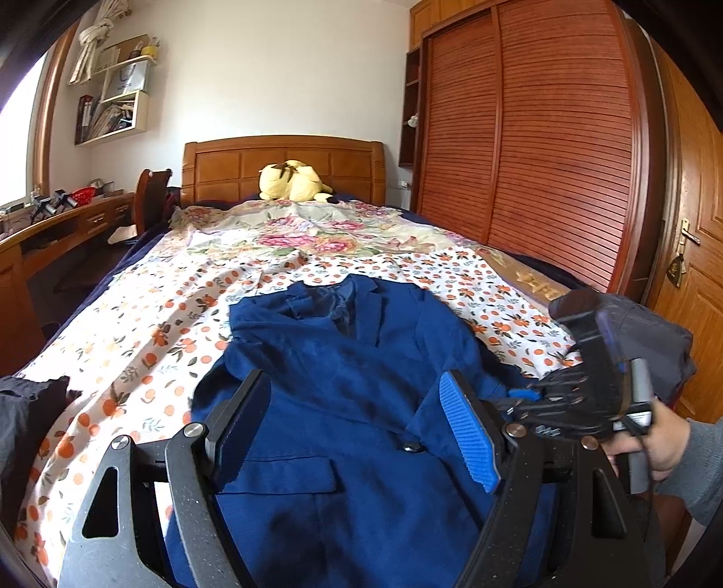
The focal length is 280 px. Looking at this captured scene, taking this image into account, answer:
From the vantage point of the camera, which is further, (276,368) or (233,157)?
(233,157)

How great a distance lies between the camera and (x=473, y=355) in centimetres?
39.7

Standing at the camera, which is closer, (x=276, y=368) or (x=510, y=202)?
(x=276, y=368)

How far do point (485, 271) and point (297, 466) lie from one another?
0.775 metres

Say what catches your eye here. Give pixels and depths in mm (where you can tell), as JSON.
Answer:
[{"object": "desk", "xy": [59, 231]}, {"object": "orange-print sheet", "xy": [149, 326]}, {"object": "dark blue blazer", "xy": [344, 371], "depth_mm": 367}, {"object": "wooden wardrobe", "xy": [533, 136], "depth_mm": 795}, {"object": "yellow plush toy", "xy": [292, 181], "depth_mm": 1566}, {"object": "floral quilt", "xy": [298, 231], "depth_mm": 1204}]

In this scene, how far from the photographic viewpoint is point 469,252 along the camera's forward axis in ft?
2.951

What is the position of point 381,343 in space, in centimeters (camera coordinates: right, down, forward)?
(4.4, 6.3, 45.1)

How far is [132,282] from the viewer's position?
611 mm

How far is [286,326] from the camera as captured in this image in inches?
17.04

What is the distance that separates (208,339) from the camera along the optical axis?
43.2 centimetres

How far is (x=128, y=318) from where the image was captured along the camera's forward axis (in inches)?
17.82

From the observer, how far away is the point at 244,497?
181 millimetres

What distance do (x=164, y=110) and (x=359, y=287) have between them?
1.995 meters

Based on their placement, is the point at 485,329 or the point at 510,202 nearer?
the point at 485,329

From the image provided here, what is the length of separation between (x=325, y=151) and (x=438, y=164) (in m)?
0.808

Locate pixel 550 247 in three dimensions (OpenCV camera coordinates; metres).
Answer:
(0.750, -0.221, 0.860)

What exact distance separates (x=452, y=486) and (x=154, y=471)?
0.774 feet

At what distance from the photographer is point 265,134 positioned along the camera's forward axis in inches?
64.57
